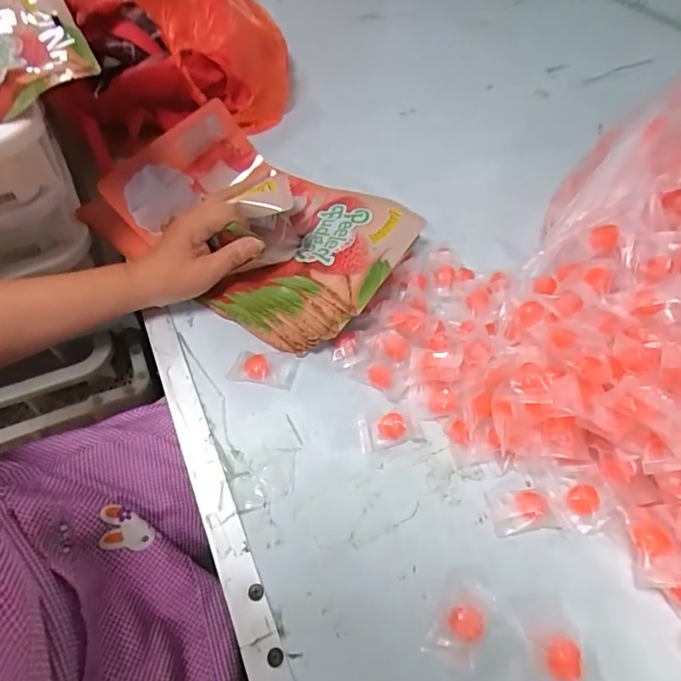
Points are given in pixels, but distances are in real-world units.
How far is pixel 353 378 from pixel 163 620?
0.244 m

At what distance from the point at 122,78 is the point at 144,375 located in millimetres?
377

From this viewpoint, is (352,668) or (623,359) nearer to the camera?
(352,668)

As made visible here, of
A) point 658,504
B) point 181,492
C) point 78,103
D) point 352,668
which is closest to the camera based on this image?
point 352,668

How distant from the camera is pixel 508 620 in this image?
0.301m

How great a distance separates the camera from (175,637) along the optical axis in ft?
1.198

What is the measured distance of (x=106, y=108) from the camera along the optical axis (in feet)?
1.951

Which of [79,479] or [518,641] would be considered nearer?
[518,641]

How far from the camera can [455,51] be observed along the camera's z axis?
83.7cm

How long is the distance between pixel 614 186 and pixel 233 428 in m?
0.391

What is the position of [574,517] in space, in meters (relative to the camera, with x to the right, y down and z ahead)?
(0.171, 0.130, 0.343)

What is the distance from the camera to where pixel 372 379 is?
40.9 cm

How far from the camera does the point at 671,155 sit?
0.392m

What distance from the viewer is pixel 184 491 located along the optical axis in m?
0.424

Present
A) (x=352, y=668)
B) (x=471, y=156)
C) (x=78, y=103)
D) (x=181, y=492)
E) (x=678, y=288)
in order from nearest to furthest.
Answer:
(x=352, y=668)
(x=678, y=288)
(x=181, y=492)
(x=78, y=103)
(x=471, y=156)

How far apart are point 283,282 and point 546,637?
32.7 cm

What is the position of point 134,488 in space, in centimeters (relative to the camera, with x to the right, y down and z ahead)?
(-17.9, 12.9, 40.6)

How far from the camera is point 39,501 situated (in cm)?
34.6

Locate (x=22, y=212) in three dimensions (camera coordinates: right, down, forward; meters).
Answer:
(-0.286, -0.115, 0.420)

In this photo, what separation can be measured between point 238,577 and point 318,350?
0.193 metres

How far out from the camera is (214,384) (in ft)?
1.327

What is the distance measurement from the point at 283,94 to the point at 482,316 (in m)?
0.407

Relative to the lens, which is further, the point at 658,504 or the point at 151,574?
the point at 151,574
